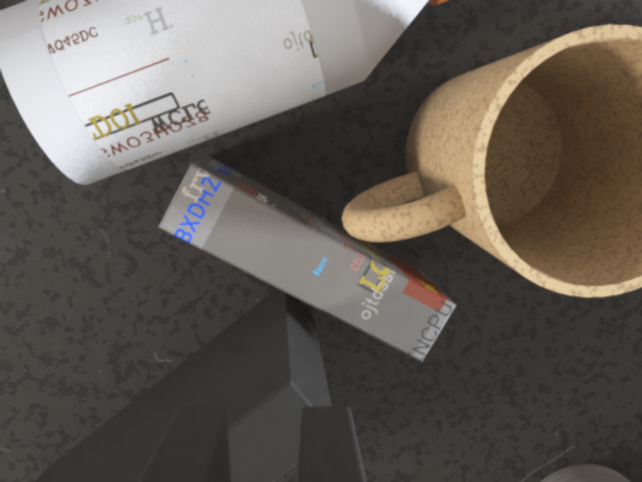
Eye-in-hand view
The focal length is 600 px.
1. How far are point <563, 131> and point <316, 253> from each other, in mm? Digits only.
117
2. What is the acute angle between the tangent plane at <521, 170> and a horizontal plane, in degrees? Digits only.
0
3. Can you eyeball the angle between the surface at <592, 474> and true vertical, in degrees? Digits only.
7
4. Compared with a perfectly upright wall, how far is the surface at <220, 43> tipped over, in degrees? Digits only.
76
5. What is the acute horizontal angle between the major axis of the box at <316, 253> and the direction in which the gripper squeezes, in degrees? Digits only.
29
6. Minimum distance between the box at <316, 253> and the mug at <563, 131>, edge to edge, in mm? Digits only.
4
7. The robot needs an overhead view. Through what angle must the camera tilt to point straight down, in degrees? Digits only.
11
